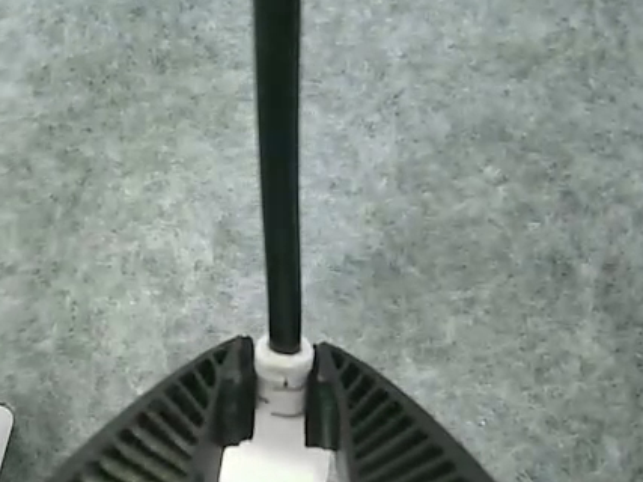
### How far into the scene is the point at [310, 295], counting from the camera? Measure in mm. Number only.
201

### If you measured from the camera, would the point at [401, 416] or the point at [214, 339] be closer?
point at [401, 416]

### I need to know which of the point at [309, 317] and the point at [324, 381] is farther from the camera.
point at [309, 317]

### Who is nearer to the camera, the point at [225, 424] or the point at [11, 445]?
point at [225, 424]

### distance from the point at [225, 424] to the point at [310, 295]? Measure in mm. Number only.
90

